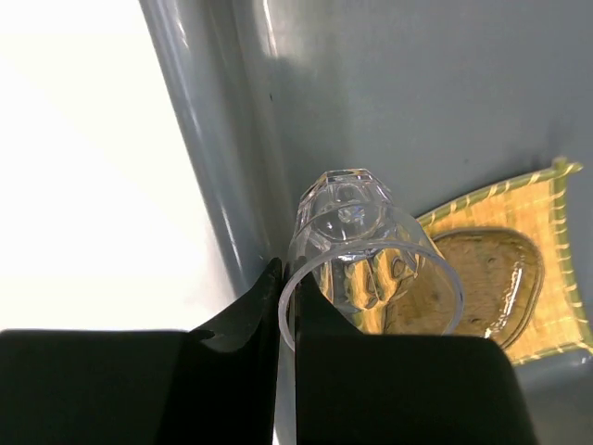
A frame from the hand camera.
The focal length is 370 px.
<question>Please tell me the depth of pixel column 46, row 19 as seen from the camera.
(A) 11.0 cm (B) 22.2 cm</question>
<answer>B</answer>
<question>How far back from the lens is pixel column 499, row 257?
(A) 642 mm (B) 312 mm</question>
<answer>B</answer>
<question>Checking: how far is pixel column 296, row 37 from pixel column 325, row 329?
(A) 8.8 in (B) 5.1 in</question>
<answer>A</answer>
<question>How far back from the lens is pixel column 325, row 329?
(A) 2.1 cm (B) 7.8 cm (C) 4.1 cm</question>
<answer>B</answer>
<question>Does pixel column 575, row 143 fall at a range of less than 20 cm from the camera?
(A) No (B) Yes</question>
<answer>A</answer>
